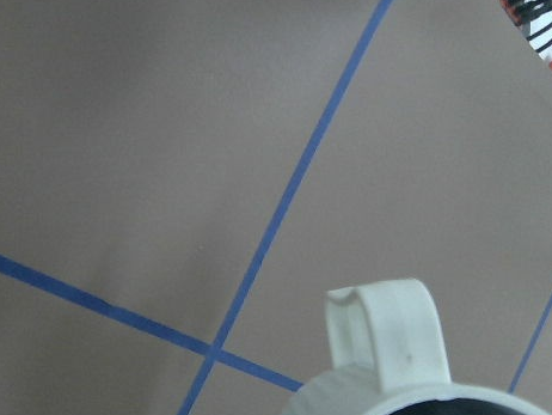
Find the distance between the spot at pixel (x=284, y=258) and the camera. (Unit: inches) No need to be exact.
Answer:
Looks like 18 inches.
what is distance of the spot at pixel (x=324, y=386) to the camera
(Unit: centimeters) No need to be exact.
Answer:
The spot at pixel (x=324, y=386) sits about 22 centimeters away.
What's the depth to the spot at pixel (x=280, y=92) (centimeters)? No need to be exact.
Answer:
That's 43 centimeters.
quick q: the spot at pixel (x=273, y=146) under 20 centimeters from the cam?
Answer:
no
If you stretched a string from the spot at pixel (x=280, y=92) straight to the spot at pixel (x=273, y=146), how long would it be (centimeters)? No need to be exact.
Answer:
Roughly 4 centimeters.
